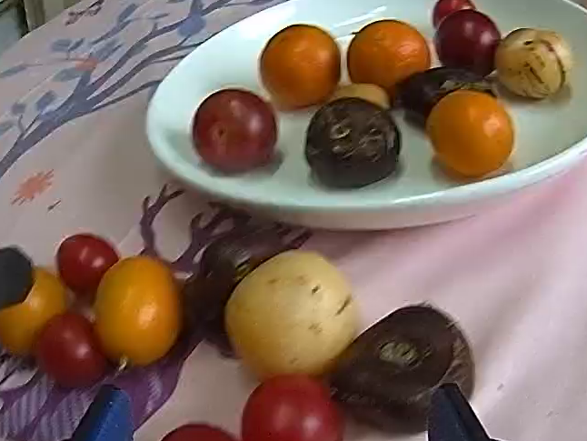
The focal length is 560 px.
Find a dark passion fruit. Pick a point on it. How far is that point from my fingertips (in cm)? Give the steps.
Where the fingertips would meet: at (287, 405), depth ≈ 12.9 cm
Dark passion fruit: at (402, 366), depth ≈ 16.0 cm
Ahead = object depth - fingertip depth = 16.0 - 12.9 = 3.1 cm
Right of the fingertips ≈ 3.4 cm
Down from the fingertips ≈ -0.2 cm
Distance = sqrt(ahead^2 + right^2 + down^2) = sqrt(3.1^2 + 3.4^2 + (-0.2)^2) = 4.6 cm
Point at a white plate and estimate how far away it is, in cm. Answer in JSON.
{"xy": [579, 58], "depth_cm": 26.2}
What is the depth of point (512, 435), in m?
0.153
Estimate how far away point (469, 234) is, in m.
0.217
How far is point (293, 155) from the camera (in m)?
0.274
